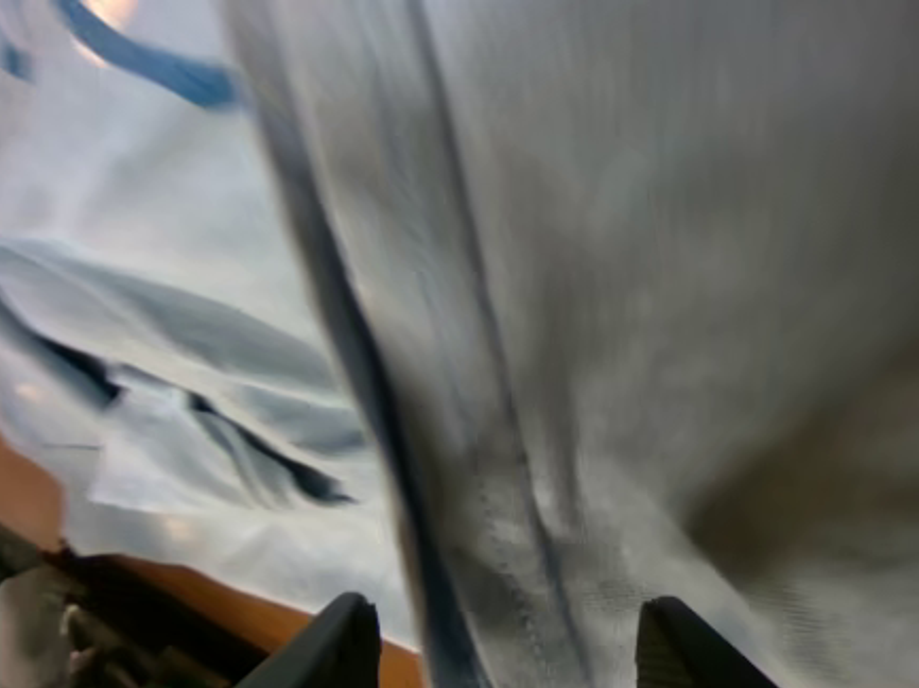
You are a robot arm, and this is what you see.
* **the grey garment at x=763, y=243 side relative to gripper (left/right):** right
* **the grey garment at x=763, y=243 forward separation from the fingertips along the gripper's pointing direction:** 0.7cm
